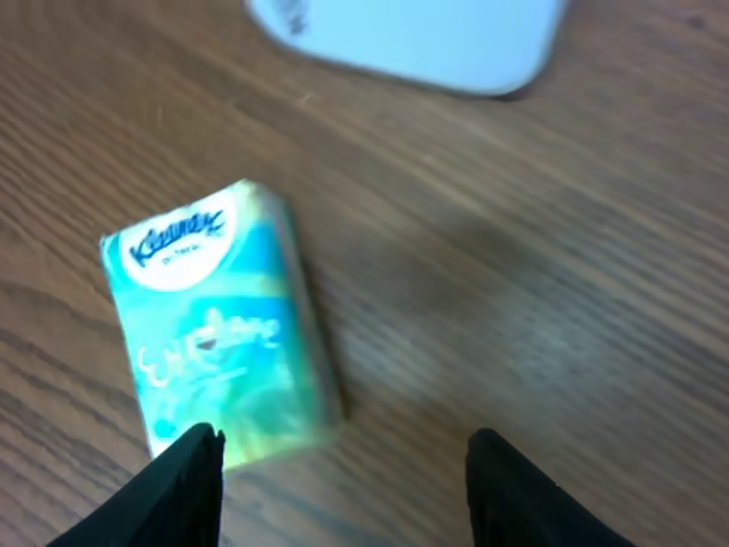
Is the crinkly glossy mint plastic wrapper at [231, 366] sitting left or right of the fingertips?
Answer: left
What is the forward (approach-axis) distance from the jaw tips to the crinkly glossy mint plastic wrapper, in millimeters? Just the number.
Answer: 36
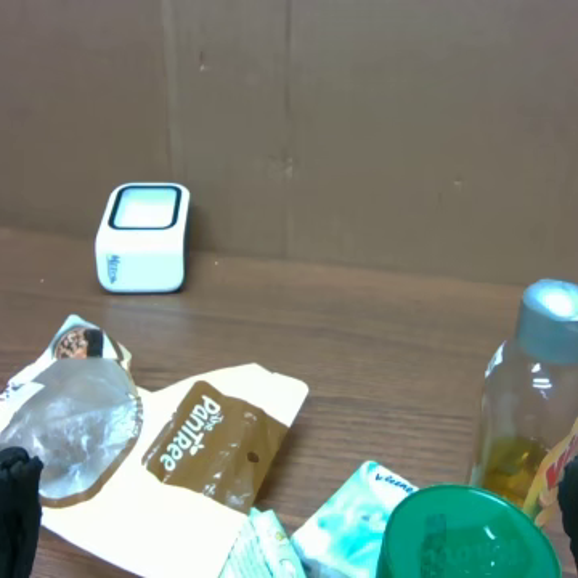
Is the green-lidded jar sitting left or right of the fingertips?
Answer: right
What is the forward (approach-axis) distance from the jaw tips to the bottle at [540, 374], in millimeters? Just the number.
Answer: 114
